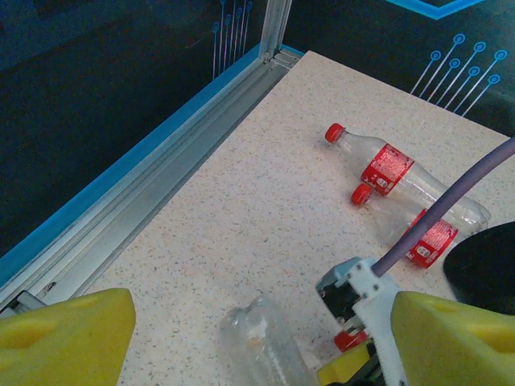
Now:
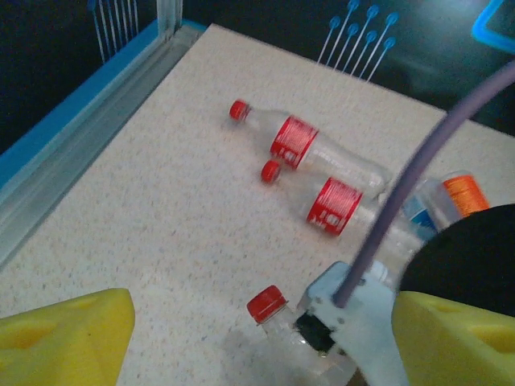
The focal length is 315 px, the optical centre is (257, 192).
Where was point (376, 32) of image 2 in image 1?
[480, 68]
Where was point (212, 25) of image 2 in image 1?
[309, 51]
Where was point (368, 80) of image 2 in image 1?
[463, 115]
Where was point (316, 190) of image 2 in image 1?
[408, 219]
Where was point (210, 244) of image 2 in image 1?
[299, 255]
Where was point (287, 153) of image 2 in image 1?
[379, 180]
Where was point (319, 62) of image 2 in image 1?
[412, 93]
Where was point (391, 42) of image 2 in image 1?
[496, 78]
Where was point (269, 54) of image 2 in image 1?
[363, 81]
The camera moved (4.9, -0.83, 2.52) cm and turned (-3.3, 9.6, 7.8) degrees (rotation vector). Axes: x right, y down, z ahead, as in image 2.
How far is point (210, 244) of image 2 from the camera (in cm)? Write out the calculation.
Match in image 1: (299, 255)
Lens distortion: small
With the camera's turn undone = (299, 255) rotated by (3.3, -9.6, -7.8) degrees = (253, 233)
Parallax in x = 253 - 210 = 43 px
Pixels from centre = 253 - 257 = -4 px
Depth = (focal length × move right - pixels from centre × move ahead) / parallax = (315 × 4.9 - (-4) × 2.52) / 43 = (1543.5 - (-10.08)) / 43 = 1553.58 / 43 = 36.1 cm
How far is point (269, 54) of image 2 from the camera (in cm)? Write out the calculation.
Match in image 1: (363, 81)
Lens distortion: small
With the camera's turn undone = (363, 81) rotated by (3.3, -9.6, -7.8) degrees = (292, 55)
Parallax in x = 292 - 269 = 23 px
Pixels from centre = 292 - 257 = 35 px
Depth = (focal length × move right - pixels from centre × move ahead) / parallax = (315 × 4.9 - 35 × 2.52) / 23 = (1543.5 - 88.2) / 23 = 1455.3 / 23 = 63.3 cm
